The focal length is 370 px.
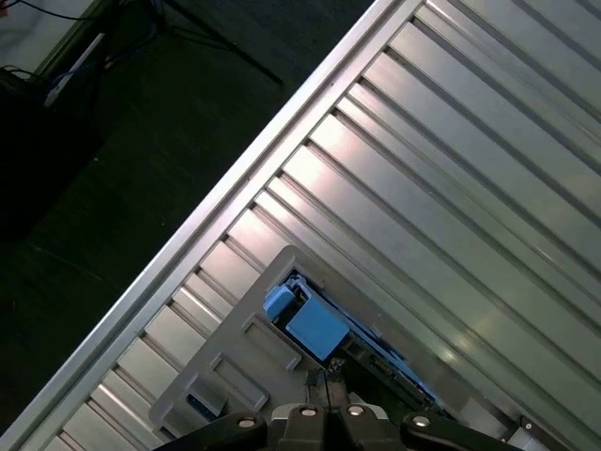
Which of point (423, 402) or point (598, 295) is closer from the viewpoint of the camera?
point (423, 402)

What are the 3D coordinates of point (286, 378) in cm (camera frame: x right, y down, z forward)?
(-1.2, 13.2, 32.9)

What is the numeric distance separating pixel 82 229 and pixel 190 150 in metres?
0.40

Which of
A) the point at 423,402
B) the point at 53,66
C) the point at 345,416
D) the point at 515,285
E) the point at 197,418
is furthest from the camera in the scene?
the point at 53,66

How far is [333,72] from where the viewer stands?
1.156ft

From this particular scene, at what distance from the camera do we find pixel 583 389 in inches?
13.22

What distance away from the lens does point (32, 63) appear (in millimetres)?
1021

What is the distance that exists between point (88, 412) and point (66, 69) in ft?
2.99

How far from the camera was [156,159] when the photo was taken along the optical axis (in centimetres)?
110.6

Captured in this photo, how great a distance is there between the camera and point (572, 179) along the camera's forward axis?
343 millimetres

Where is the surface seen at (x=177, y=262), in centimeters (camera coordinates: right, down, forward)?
(-11.6, 3.1, 35.0)

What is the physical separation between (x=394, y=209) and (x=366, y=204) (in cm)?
2.6

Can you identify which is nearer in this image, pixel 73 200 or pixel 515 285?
pixel 515 285

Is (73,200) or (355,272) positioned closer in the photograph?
(355,272)

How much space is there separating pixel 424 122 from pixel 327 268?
0.16 metres

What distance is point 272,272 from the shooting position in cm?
33.6

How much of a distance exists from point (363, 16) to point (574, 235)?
0.29m

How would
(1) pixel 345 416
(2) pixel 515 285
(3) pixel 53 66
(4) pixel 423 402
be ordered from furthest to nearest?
1. (3) pixel 53 66
2. (2) pixel 515 285
3. (4) pixel 423 402
4. (1) pixel 345 416

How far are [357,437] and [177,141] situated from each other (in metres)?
1.12

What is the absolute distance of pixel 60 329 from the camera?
42.91 inches

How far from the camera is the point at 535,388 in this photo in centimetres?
33.7

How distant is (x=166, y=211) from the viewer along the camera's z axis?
1.09m

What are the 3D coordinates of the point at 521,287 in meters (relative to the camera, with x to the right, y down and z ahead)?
(0.204, 0.053, 0.340)
